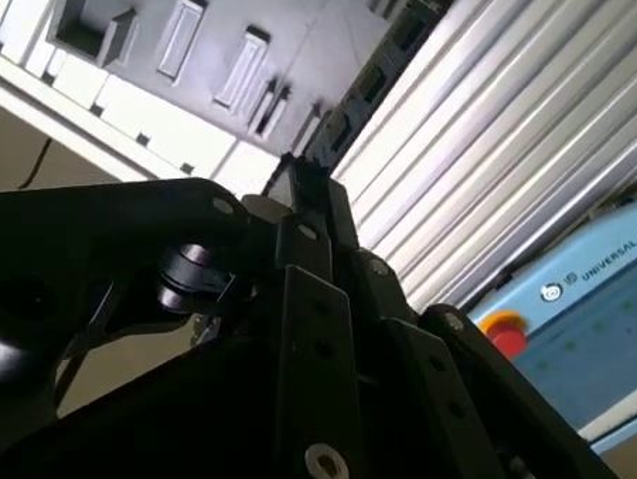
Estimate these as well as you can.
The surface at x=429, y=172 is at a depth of 0.44 m.
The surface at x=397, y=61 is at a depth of 0.16 m.
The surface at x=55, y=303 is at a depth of 0.07 m.
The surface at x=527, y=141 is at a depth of 0.42 m.
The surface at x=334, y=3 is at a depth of 0.37 m.
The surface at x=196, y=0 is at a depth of 0.36 m.
